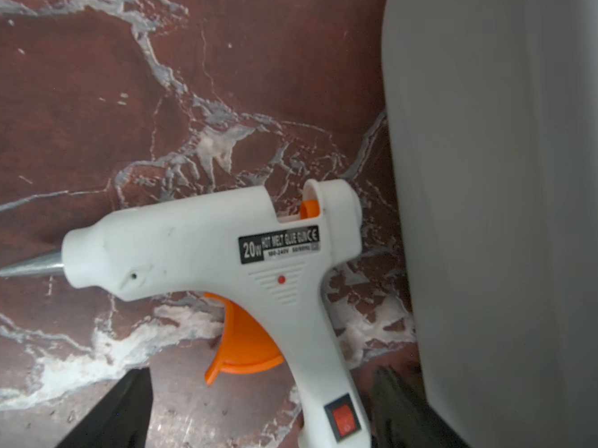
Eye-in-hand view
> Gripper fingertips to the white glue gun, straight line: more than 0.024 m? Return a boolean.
true
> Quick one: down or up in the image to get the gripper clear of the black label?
down
